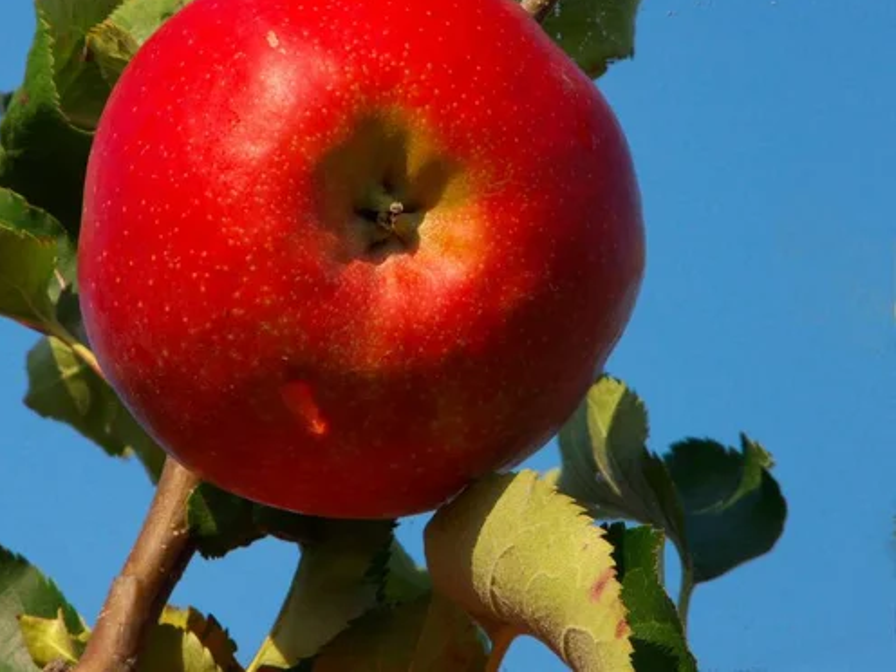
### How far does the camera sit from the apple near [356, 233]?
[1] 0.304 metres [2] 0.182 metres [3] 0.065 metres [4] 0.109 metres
1

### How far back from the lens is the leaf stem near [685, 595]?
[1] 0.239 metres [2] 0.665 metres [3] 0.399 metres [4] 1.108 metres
3

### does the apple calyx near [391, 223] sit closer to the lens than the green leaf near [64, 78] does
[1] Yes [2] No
1

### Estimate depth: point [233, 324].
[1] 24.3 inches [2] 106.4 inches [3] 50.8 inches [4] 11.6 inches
4

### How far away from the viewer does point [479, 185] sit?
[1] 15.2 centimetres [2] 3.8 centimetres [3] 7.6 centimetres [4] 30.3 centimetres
4

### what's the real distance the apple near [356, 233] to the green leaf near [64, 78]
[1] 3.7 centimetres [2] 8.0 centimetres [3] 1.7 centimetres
2

